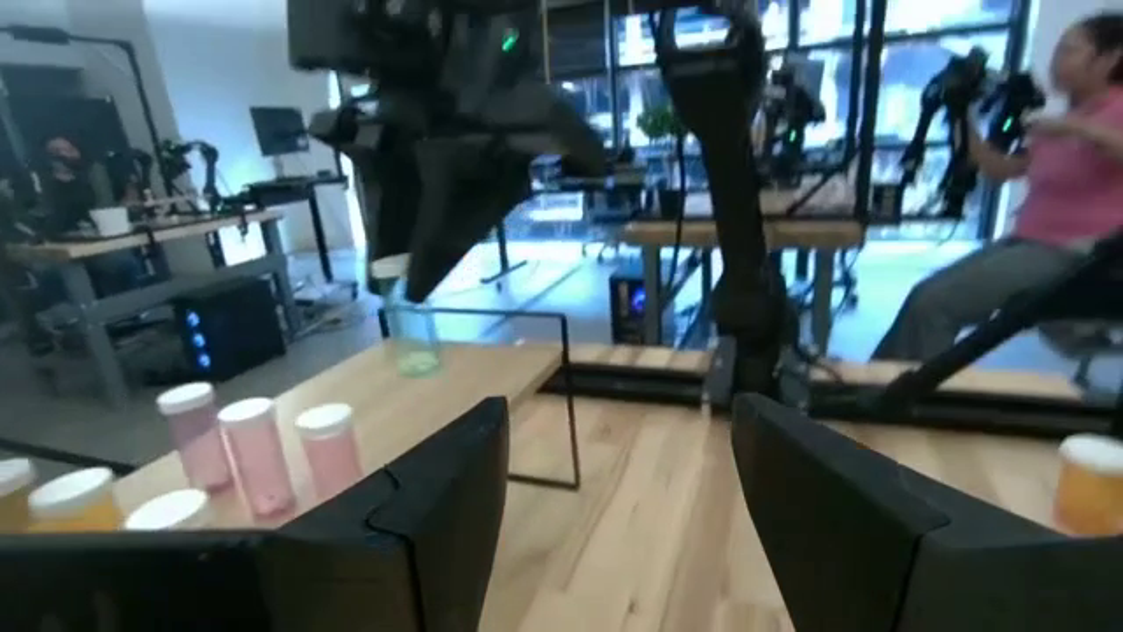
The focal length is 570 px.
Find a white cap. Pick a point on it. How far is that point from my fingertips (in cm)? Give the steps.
Where the fingertips would meet: pixel (620, 420), depth ≈ 11.0 cm
White cap: pixel (178, 509), depth ≈ 21.8 cm
Forward = object depth - fingertip depth = 21.8 - 11.0 = 10.8 cm
Right of the fingertips ≈ -16.1 cm
Down from the fingertips ≈ 5.4 cm
Distance = √(forward² + right² + down²) = √(10.8² + (-16.1)² + 5.4²) = 20.1 cm
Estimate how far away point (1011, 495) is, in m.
0.501
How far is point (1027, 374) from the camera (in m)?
0.689
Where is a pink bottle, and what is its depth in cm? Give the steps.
Location: (248, 418)
Edge pixels: (242, 400), (279, 512)
Apparent size = √((279 - 242)² + (512 - 400)²) = 118 px
True size ≈ 6.6 cm
Distance from the camera = focal length × true size / apparent size = 570 × 6.6 / 118 = 31.9 cm
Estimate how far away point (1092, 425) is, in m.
0.569
